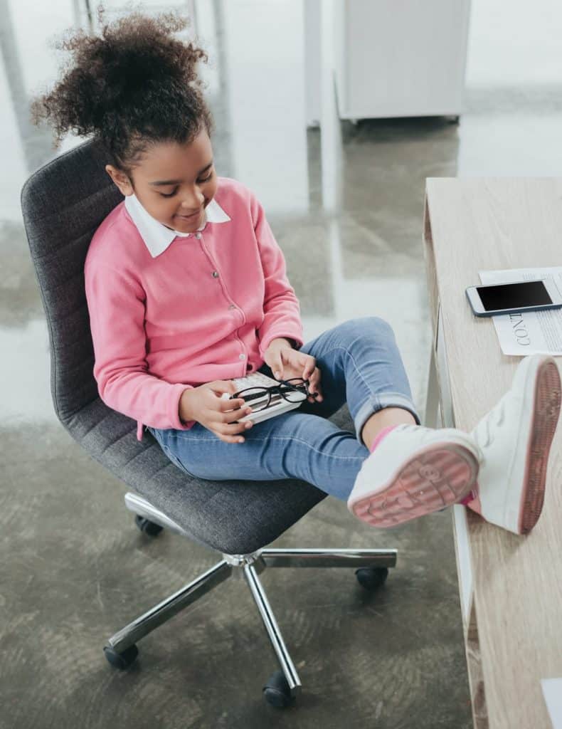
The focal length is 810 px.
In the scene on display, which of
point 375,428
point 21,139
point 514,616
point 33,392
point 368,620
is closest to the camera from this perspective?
point 514,616

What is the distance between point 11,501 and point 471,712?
1121 mm

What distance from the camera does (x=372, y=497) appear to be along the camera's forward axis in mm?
1012

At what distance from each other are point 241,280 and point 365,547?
0.67 metres

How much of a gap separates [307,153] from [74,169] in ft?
7.04

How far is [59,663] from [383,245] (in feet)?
5.60

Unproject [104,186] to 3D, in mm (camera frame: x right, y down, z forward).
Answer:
(-296, -297, 1350)

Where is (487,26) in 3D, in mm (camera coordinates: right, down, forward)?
(1136, -1856, 4430)

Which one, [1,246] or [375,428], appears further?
[1,246]

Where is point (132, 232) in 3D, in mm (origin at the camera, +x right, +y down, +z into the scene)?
(-240, -214, 1306)

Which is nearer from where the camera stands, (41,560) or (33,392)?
(41,560)

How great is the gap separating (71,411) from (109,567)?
467mm

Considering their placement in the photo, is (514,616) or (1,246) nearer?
(514,616)

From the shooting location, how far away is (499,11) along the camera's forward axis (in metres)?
4.59

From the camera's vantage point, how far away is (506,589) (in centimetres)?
89

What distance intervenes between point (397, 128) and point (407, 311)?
136cm

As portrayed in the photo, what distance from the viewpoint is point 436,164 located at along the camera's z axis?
3.16 meters

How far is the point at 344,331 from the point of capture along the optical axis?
136 centimetres

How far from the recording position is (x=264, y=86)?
389 centimetres

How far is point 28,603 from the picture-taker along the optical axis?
167 cm

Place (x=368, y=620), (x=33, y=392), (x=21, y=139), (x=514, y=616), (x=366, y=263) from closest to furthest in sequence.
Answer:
(x=514, y=616)
(x=368, y=620)
(x=33, y=392)
(x=366, y=263)
(x=21, y=139)

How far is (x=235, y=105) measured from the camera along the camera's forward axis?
3.76m

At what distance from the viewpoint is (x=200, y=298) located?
1.38 meters
